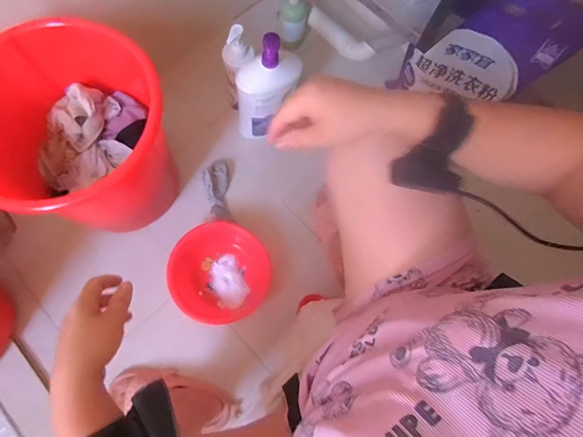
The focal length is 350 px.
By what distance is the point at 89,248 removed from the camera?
924 millimetres

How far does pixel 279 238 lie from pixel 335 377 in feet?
1.812

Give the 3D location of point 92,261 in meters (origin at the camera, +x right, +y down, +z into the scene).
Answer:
(-0.548, 0.118, 0.924)

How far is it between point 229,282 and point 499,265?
0.546m

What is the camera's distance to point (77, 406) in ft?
0.987

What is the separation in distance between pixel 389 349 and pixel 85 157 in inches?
26.50

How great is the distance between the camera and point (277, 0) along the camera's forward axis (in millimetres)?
1019

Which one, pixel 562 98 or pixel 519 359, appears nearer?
pixel 519 359

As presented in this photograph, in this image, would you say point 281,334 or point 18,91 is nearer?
point 18,91

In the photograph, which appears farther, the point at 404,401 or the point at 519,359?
the point at 404,401

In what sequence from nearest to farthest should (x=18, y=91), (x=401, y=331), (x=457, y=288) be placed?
(x=401, y=331) < (x=457, y=288) < (x=18, y=91)

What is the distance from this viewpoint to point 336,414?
11.73 inches

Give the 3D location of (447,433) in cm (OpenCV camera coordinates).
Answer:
(9.3, 13.0, 22.0)

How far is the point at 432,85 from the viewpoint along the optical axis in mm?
860

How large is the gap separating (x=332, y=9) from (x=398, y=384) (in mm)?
987

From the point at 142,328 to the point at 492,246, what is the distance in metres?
0.894

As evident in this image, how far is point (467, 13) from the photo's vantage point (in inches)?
29.11

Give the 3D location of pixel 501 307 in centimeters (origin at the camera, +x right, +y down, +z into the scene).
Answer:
(14.6, 6.2, 25.7)

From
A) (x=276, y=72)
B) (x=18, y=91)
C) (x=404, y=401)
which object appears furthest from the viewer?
(x=276, y=72)

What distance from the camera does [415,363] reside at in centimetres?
26.2

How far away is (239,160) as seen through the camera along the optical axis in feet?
3.023

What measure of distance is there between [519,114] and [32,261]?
3.228ft

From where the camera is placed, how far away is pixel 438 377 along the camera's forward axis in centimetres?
24.5
